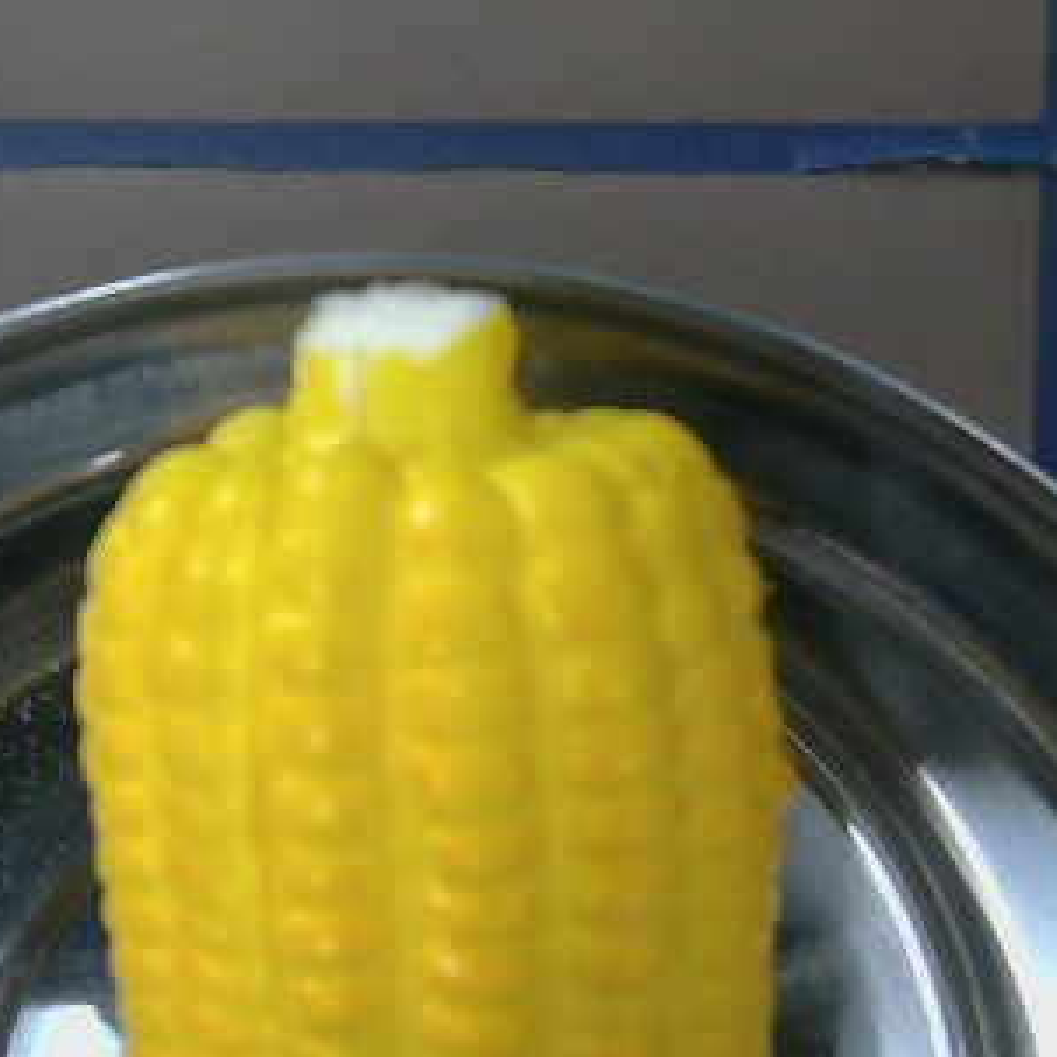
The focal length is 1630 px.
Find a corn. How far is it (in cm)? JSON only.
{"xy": [439, 778], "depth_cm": 11.6}
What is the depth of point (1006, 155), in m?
0.30
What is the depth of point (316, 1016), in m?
0.12
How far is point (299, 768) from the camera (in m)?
0.12
